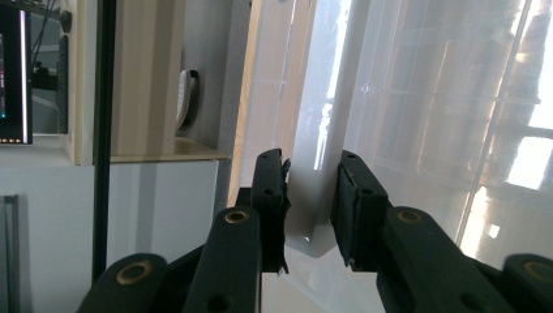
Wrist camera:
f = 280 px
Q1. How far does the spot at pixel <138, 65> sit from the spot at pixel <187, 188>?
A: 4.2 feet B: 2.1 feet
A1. B: 2.1 feet

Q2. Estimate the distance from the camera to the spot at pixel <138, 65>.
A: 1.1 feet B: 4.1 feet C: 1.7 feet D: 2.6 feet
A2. B: 4.1 feet

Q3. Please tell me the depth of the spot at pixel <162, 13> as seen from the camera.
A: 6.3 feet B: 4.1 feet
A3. B: 4.1 feet

